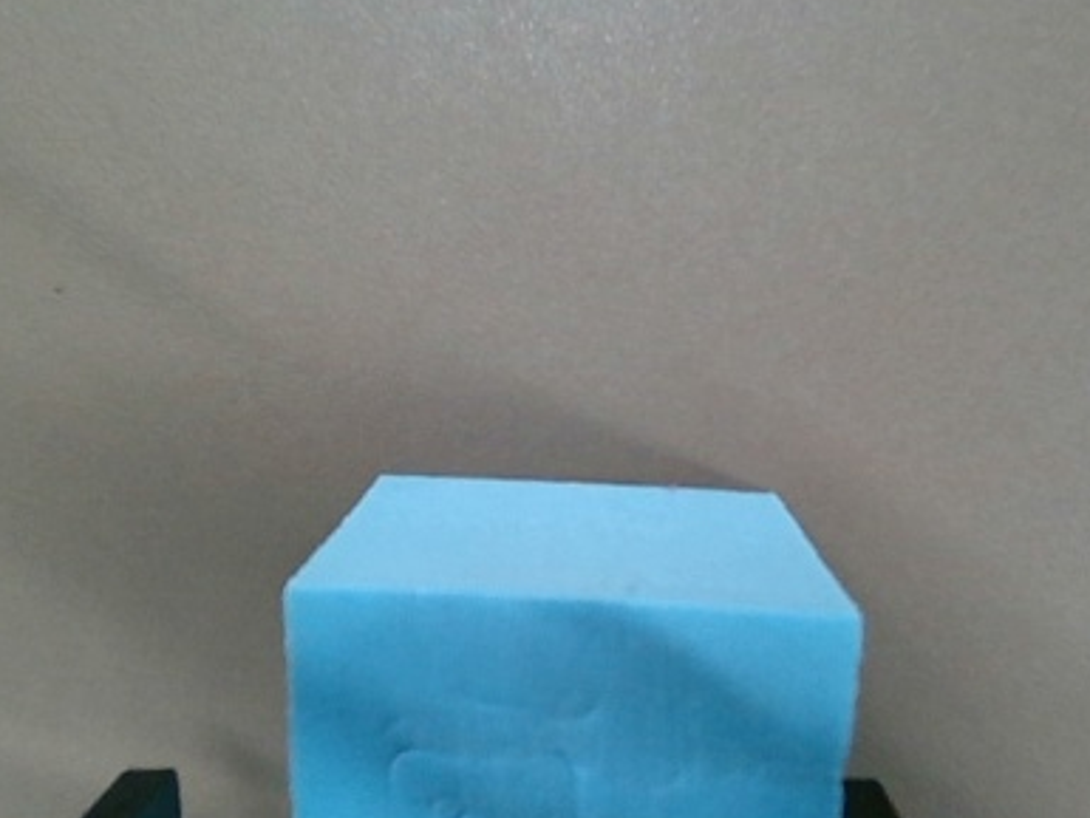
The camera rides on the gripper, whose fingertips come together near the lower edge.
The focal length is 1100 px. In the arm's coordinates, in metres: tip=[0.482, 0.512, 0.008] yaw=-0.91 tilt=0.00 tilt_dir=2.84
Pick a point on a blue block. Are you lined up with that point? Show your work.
Blue block: at (570, 779)
Spot straight below the gripper: (512, 799)
Offset right in the image ≈ 0.010 m
Offset up in the image ≈ 0.025 m
Image right, in the arm's axes = (cos(yaw), sin(yaw)) = (cos(-0.91), sin(-0.91)) = (0.614, -0.790)
Image up, in the arm's axes = (-sin(yaw), cos(yaw)) = (0.790, 0.614)
Move = offset right × image right + offset up × image up = 0.010 × (0.614, -0.790) + 0.025 × (0.790, 0.614) = (0.026, 0.007) m
Goal = tip + move = (0.482, 0.512) + (0.026, 0.007) = (0.508, 0.519) m
Length of the move = √(0.026² + 0.007²) = 0.027 m
Lined up (within 0.02 m)? 0.027 ≥ 0.02, so no
